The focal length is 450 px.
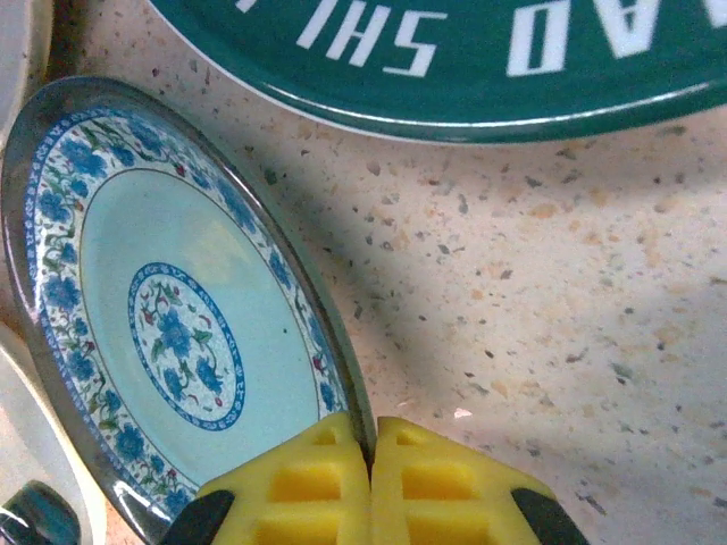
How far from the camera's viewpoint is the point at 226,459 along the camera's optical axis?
14.0 cm

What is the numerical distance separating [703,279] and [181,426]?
5.86 inches

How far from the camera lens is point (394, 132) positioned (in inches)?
2.69

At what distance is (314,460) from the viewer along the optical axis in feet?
0.235

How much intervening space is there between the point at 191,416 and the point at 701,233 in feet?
0.469

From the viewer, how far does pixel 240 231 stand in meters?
0.107

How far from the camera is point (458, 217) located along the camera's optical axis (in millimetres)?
87

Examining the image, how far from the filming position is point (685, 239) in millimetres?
70

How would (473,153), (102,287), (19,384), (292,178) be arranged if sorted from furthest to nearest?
(19,384) > (102,287) > (292,178) > (473,153)

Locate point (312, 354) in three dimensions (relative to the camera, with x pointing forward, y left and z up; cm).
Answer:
(10.6, 1.2, -1.9)

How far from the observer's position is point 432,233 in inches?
3.58

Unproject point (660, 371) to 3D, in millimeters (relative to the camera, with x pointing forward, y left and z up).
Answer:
(78, -52, -17)

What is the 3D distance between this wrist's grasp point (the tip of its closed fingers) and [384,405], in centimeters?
1.8

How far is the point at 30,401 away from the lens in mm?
220

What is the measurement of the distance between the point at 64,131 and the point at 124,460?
4.51 inches

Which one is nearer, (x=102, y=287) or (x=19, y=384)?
(x=102, y=287)

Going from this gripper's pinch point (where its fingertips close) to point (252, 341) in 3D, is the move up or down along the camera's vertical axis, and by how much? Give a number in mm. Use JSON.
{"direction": "up", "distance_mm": 17}

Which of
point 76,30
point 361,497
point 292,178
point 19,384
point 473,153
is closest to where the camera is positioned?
point 361,497

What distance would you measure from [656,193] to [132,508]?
182 mm

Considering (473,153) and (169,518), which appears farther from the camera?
(169,518)

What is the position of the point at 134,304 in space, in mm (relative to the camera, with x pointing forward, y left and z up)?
(143, 74, -9)

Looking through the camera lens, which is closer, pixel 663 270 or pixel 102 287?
pixel 663 270

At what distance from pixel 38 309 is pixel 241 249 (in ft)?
0.323

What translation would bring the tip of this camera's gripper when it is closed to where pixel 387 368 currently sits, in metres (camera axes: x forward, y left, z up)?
(0.013, -0.004, 0.013)

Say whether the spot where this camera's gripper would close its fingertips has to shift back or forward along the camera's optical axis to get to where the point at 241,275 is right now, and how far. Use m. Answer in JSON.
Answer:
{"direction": "forward", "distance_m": 0.020}

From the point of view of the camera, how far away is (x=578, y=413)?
8.7 cm
